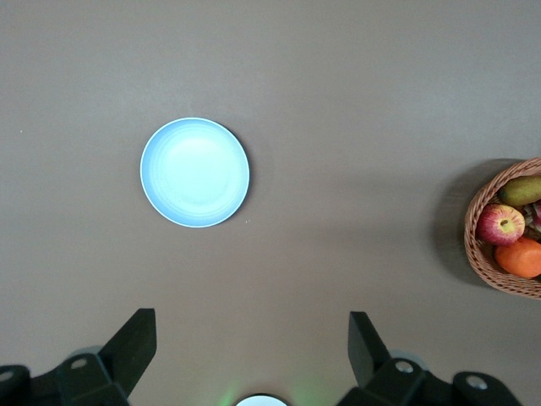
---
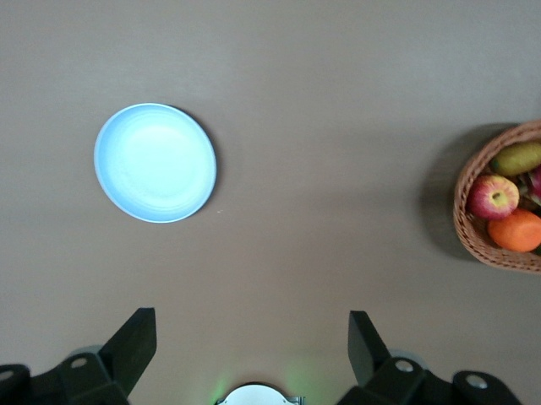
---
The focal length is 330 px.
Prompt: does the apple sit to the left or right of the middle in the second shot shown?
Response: Right.

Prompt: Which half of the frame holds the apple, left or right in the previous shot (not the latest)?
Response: Right.

